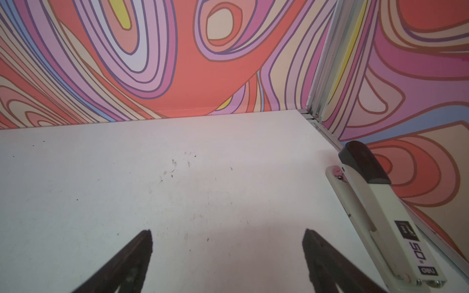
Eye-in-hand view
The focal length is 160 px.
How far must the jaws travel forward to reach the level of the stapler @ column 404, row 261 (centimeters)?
around 2.8 centimeters
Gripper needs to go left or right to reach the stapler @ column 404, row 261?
right
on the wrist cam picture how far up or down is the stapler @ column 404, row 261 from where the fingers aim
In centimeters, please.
down: 6.5 centimeters
